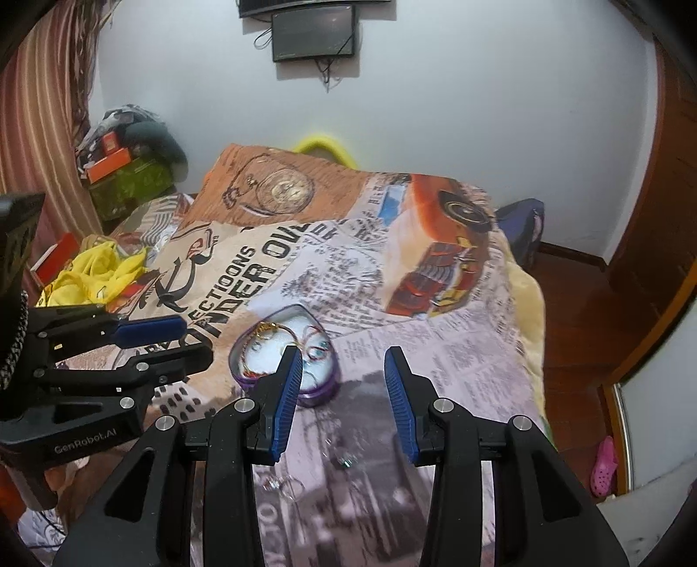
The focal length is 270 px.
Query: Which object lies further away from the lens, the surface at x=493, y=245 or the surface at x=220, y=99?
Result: the surface at x=220, y=99
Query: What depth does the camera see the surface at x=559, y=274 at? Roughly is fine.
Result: 126 cm
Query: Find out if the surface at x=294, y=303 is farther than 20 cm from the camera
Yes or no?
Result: yes
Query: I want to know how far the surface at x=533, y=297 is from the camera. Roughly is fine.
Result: 38 cm
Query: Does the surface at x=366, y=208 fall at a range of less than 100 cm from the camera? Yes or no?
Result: yes
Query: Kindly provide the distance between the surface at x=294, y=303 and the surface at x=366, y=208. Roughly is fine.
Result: 38 cm
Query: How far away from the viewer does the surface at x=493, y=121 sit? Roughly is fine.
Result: 97 cm
